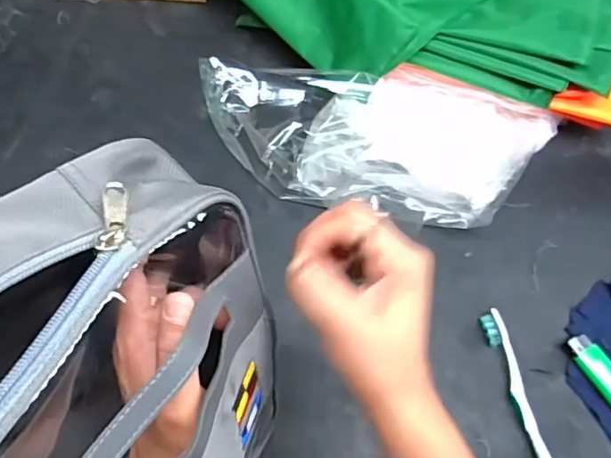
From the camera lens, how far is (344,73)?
0.611m

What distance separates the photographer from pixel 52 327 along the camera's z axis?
0.194 metres

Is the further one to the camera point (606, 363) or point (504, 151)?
point (504, 151)

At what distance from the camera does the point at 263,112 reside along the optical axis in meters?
0.623

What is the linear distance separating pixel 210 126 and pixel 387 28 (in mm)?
216

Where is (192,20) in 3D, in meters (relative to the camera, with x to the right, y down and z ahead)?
(-0.148, -0.271, 0.692)

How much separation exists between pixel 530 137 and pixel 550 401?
0.287 metres

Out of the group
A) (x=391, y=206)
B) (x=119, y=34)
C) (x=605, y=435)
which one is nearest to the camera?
(x=605, y=435)

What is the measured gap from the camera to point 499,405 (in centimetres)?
49.8

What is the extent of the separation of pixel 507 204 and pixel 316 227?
36.9cm

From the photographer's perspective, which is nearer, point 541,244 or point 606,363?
point 606,363

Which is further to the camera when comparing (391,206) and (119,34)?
(119,34)

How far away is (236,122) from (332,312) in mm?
378

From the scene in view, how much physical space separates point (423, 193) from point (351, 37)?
183mm

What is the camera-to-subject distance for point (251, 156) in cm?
59.3

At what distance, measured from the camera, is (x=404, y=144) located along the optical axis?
0.615 meters

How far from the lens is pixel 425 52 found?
618 millimetres

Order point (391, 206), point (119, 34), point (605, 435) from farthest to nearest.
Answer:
point (119, 34) > point (391, 206) > point (605, 435)

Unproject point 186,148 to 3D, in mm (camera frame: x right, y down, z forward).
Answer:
(-132, -90, 596)

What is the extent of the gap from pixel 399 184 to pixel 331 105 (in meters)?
0.116

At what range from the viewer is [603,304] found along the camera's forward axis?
0.559 meters

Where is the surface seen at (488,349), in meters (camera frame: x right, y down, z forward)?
(0.159, 0.105, 0.522)

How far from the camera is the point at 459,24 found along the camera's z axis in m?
0.621
